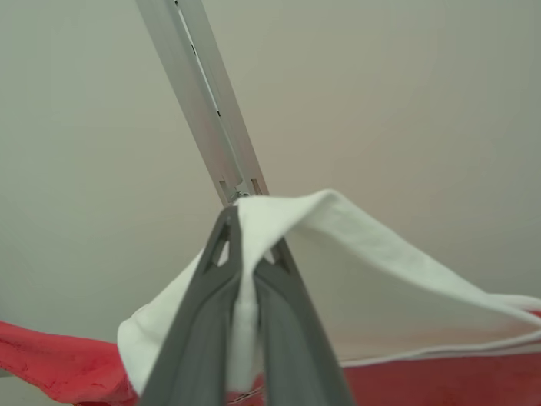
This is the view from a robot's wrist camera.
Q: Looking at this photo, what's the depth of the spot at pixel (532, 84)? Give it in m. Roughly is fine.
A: 0.33 m
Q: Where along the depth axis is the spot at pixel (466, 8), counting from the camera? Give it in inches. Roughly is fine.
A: 13 in
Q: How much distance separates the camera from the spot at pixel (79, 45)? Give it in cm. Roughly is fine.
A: 46 cm
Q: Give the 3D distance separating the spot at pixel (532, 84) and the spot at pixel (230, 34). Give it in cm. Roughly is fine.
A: 28 cm
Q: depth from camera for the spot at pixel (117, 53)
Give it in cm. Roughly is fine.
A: 45 cm
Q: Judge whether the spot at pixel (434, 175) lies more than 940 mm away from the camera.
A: no
